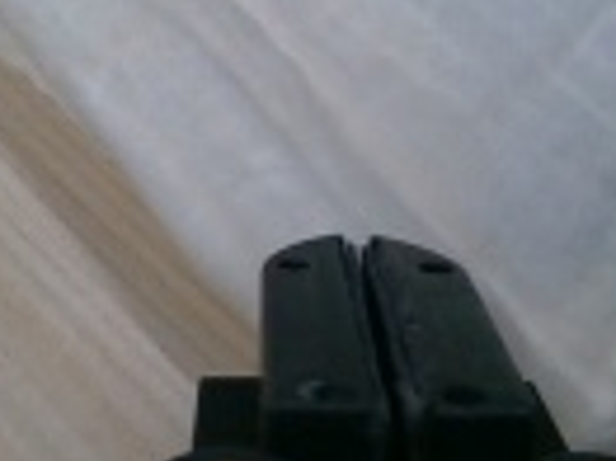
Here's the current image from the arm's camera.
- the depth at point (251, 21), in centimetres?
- The camera is 13.1 centimetres from point (251, 21).
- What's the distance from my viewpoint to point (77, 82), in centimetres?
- It's roughly 13.5 centimetres from the lens.
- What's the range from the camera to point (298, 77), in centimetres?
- Roughly 12.3 centimetres from the viewpoint.
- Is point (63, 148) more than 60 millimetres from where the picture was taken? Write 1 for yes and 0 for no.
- 1
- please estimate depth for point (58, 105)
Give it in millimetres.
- It's 142 millimetres away.
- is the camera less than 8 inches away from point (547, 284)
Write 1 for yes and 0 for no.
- 1
